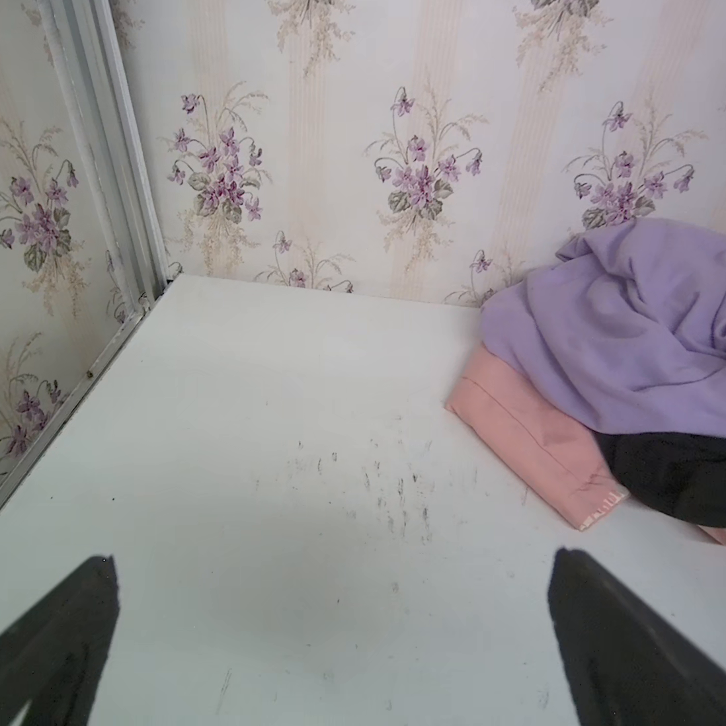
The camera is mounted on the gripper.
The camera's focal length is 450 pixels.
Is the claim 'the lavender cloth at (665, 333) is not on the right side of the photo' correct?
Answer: no
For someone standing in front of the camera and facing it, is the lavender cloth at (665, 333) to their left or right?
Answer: left
